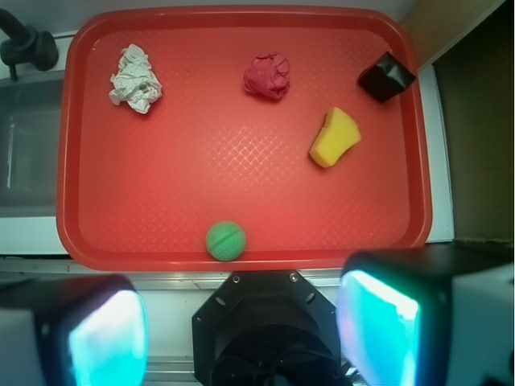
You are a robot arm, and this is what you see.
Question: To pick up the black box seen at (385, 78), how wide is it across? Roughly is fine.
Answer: Somewhere near 2 inches.

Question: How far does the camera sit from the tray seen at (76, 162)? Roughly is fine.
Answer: About 11 inches.

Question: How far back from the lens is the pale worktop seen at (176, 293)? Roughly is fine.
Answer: Looks like 11 inches.

